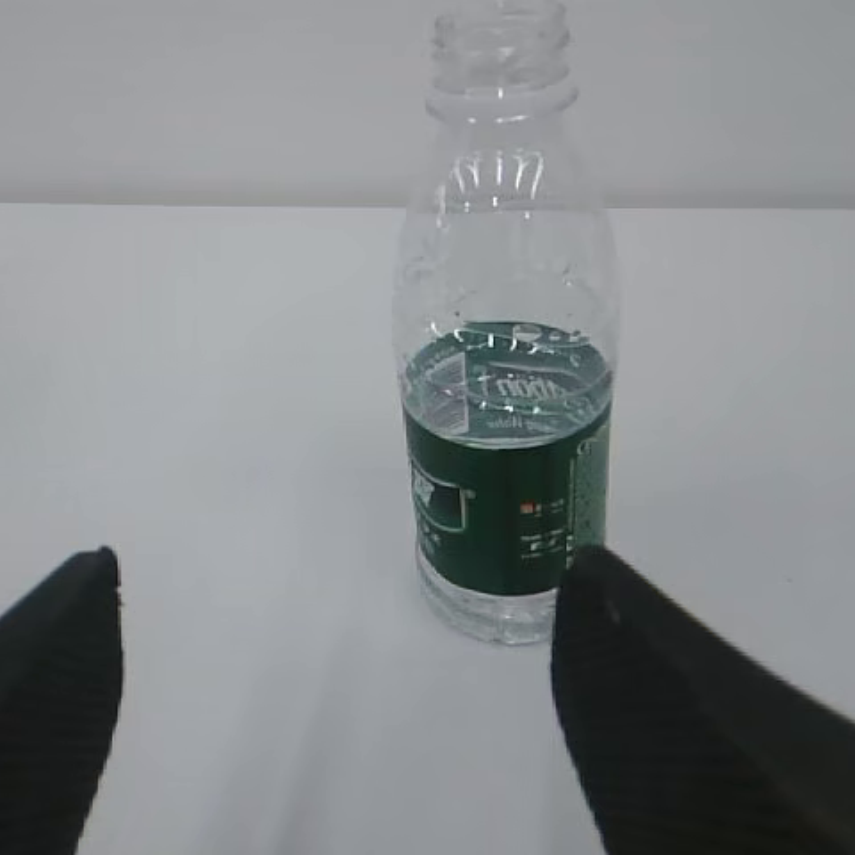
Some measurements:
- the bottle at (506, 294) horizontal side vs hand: right
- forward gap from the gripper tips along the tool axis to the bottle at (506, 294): 9.7 centimetres
